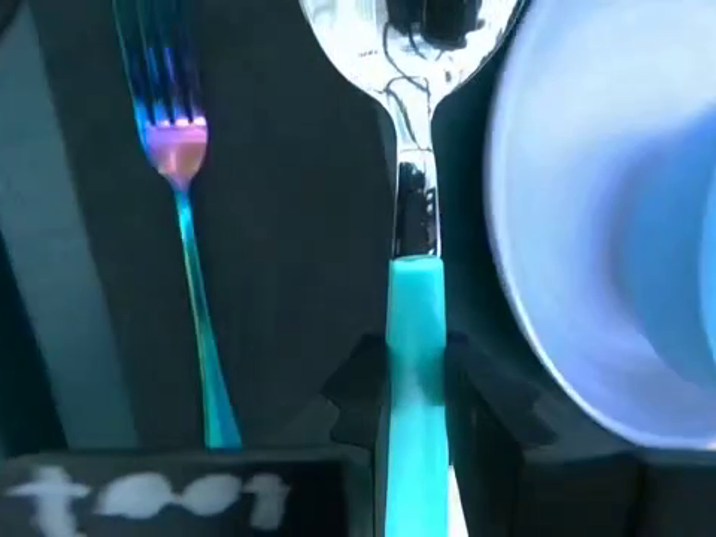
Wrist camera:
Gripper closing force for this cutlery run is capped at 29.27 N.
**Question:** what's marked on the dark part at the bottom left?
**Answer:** white lettering-like marks

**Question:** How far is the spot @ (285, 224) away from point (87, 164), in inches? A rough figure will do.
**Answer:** 3 inches

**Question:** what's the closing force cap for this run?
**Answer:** 29.27 N

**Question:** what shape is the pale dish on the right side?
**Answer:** It looks round, with a smooth curved rim.

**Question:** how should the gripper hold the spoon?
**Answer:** Grip it firmly by the handle and keep the jaws off the shiny bowl.

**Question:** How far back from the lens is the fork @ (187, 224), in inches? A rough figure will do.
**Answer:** 8 inches

